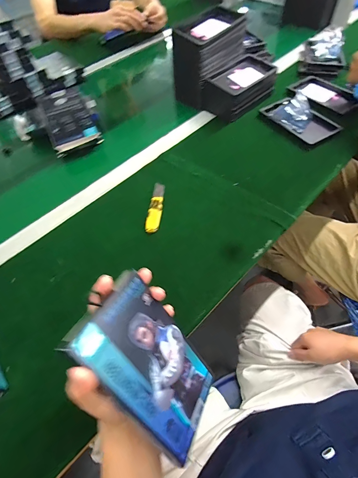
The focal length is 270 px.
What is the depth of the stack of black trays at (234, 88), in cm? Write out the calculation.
Edges: (205, 110), (272, 63)
Actual span across the line of sight: about 18.9 cm
Span in pixels = sqrt((272 - 205)^2 + (110 - 63)^2) = 82 px
Depth = focal length * actual span / span in pixels = 270 * 18.9 / 82 = 62.2 cm
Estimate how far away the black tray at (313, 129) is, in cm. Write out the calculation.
Edges: (259, 110), (341, 129)
Actual span across the line of sight: about 18.5 cm
Span in pixels = sqrt((341 - 259)^2 + (129 - 110)^2) = 84 px
Depth = focal length * actual span / span in pixels = 270 * 18.5 / 84 = 59.5 cm
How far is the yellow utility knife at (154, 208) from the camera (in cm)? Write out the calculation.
Edges: (161, 184), (149, 233)
Actual span across the line of sight: about 9.3 cm
Span in pixels = sqrt((161 - 149)^2 + (233 - 184)^2) = 50 px
Depth = focal length * actual span / span in pixels = 270 * 9.3 / 50 = 50.2 cm
